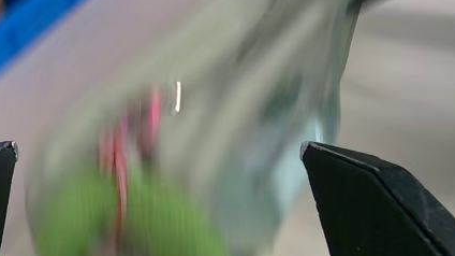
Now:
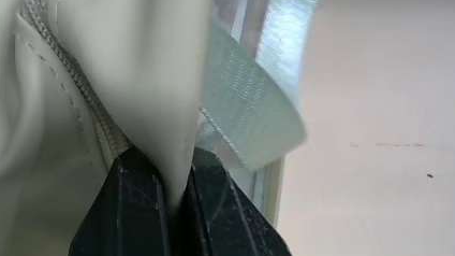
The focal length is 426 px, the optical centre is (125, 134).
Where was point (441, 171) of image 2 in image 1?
out of view
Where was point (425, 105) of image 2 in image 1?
hidden
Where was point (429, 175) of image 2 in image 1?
out of view
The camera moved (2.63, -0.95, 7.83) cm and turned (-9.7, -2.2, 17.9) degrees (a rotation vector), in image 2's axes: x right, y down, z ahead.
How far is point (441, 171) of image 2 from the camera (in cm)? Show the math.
Match in image 1: out of view, so can't triangulate
Depth ~ 19.8 cm
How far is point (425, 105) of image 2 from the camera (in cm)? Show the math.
Match in image 1: hidden, so can't triangulate
Depth ~ 21.7 cm
